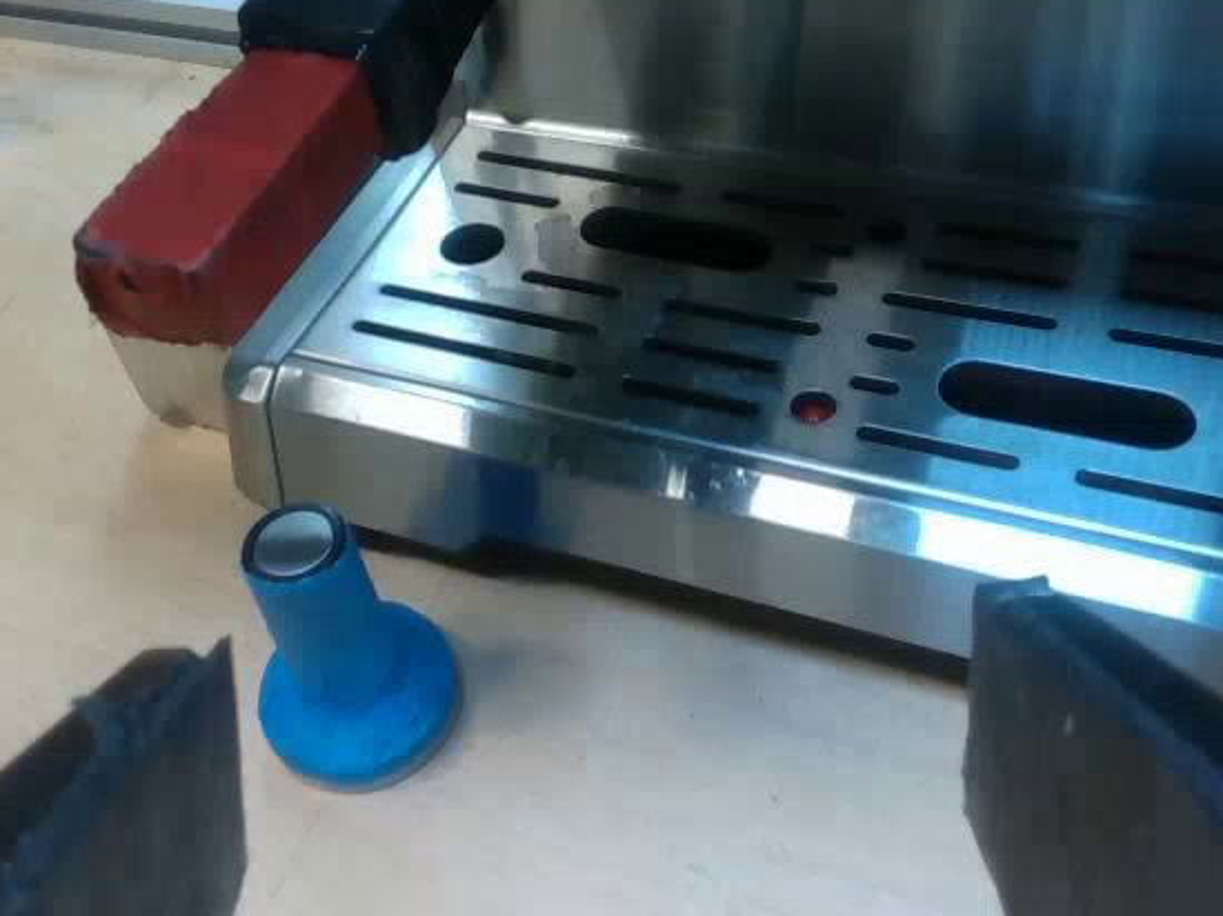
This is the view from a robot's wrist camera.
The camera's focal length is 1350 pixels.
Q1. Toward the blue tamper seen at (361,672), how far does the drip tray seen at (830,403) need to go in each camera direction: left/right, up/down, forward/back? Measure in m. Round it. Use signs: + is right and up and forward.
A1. (-0.11, -0.06, -0.01)

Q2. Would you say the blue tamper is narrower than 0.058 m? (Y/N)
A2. Y

